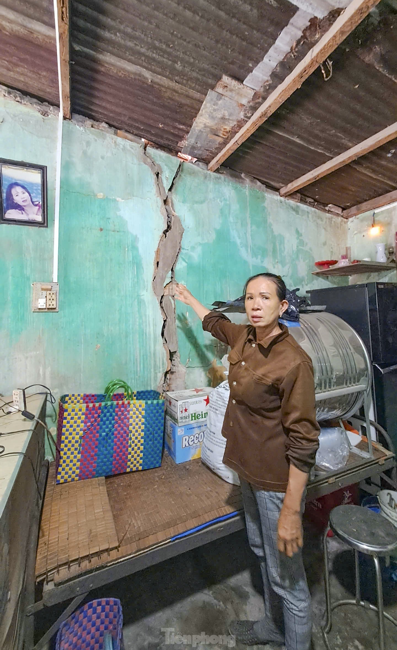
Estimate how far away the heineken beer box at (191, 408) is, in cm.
183.4
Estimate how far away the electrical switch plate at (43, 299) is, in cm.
171.7
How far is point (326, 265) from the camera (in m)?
2.90
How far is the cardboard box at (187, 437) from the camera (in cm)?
182.5
